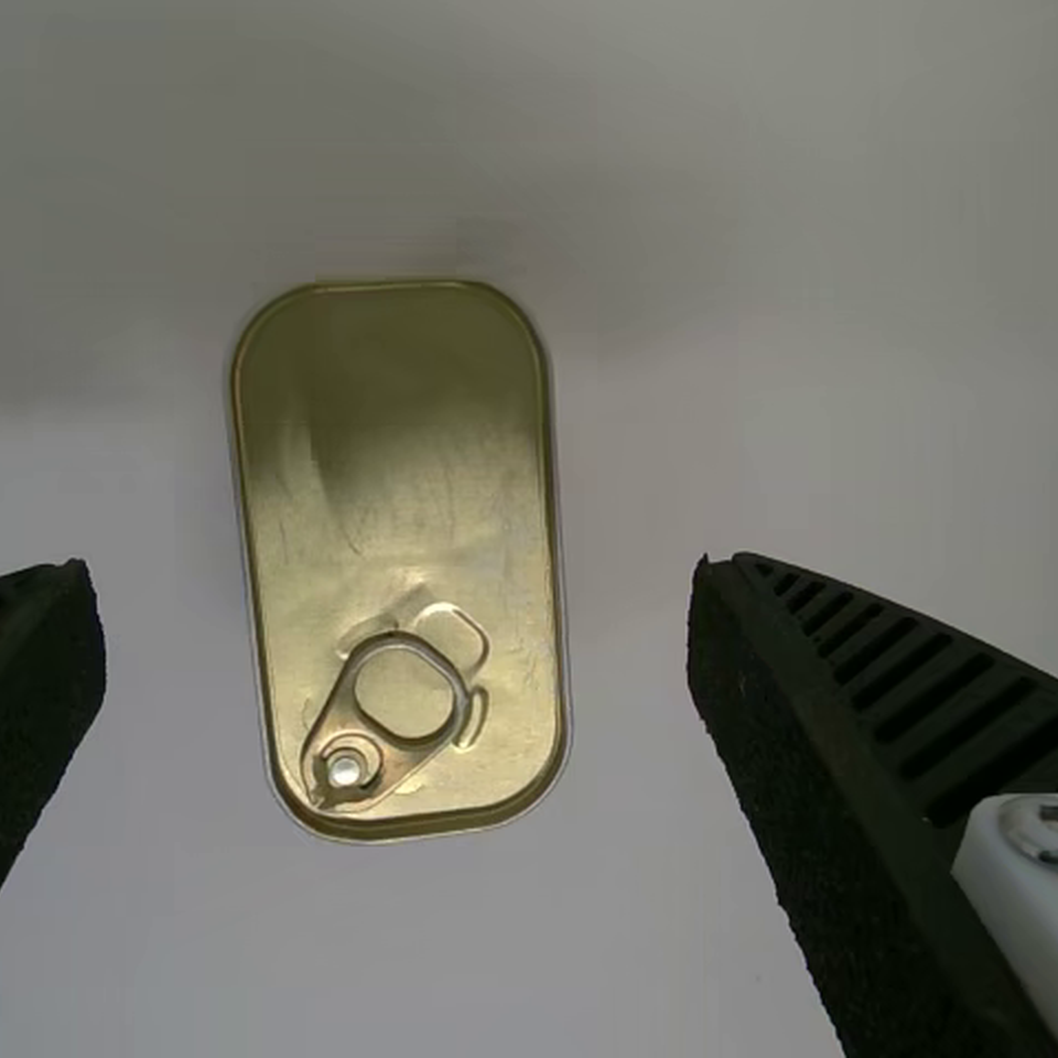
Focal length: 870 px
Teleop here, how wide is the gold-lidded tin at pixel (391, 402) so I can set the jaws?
5.4 cm
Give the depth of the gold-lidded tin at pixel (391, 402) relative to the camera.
I'd say 14.7 cm.
